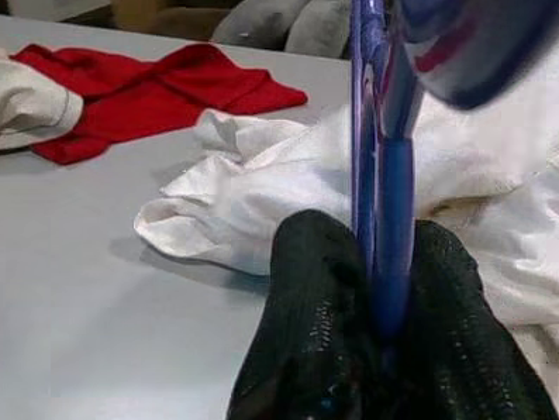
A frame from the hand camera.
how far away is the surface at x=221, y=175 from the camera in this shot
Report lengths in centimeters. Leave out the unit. 36.3
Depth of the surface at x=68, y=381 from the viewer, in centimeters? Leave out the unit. 25.8
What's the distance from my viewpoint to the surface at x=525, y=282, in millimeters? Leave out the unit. 226
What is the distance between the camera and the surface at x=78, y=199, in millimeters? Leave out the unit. 388
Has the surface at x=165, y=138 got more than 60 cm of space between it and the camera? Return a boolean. false
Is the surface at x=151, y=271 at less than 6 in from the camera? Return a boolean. false
